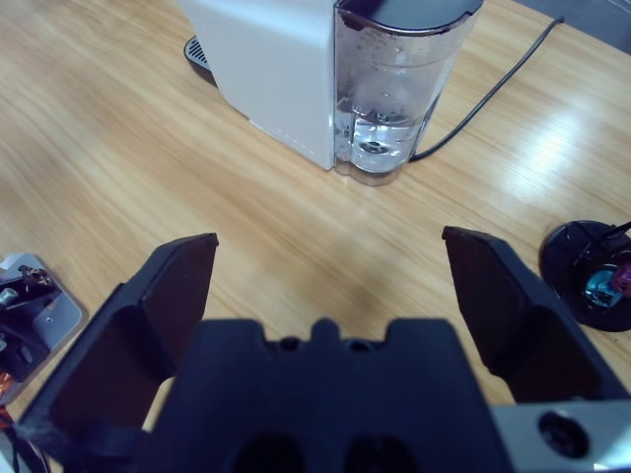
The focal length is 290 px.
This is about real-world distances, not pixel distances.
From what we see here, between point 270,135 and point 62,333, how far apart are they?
29.4 centimetres

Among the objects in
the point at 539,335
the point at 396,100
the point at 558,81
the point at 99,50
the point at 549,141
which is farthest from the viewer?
the point at 99,50

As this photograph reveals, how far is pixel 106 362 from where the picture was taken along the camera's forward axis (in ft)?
0.216

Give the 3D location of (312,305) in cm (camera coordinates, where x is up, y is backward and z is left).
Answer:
(-5.3, -27.9, 1.1)

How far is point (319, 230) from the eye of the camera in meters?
0.307

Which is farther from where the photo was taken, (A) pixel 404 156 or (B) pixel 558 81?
(B) pixel 558 81

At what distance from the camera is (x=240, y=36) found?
0.821 feet

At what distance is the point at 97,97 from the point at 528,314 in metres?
0.522

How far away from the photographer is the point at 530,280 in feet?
0.250

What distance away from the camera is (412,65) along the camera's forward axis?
19.0cm

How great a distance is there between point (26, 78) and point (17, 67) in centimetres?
4.1

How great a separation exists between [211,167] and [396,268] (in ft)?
0.778

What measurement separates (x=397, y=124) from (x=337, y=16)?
9.2 cm

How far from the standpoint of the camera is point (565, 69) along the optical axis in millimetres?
379

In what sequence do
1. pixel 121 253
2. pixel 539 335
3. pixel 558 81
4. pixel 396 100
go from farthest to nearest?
pixel 558 81 > pixel 121 253 > pixel 396 100 > pixel 539 335

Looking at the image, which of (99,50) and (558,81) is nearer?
(558,81)

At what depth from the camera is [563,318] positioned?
0.216ft

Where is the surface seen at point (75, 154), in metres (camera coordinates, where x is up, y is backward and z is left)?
(0.118, -0.352, 0.303)

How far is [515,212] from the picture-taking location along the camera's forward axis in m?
0.308

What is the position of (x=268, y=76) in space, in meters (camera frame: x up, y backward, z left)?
(0.159, -0.266, 0.050)

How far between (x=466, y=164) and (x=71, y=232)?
1.452 feet

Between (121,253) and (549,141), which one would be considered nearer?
(121,253)

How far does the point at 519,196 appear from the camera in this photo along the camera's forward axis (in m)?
0.314
